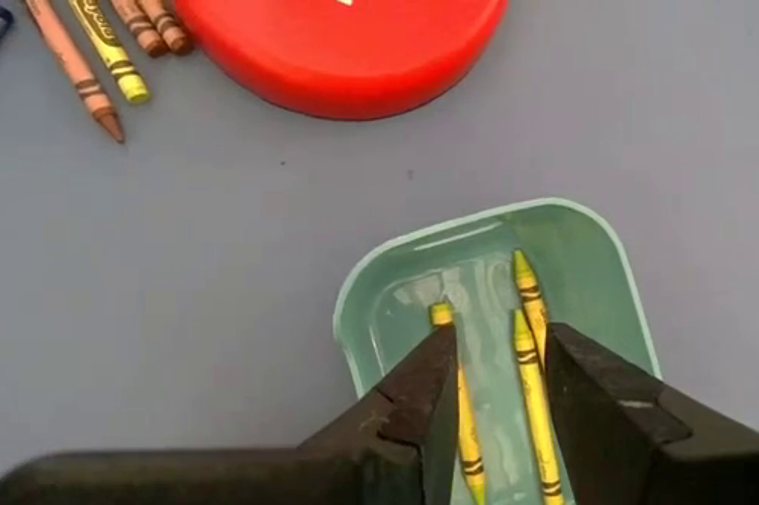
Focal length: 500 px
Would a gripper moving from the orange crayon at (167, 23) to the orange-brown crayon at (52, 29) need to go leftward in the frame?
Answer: Yes.
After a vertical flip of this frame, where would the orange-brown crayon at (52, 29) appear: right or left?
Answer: Left.
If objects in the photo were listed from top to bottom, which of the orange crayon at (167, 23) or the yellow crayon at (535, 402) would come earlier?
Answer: The orange crayon.
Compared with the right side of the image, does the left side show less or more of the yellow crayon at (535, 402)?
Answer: Less.
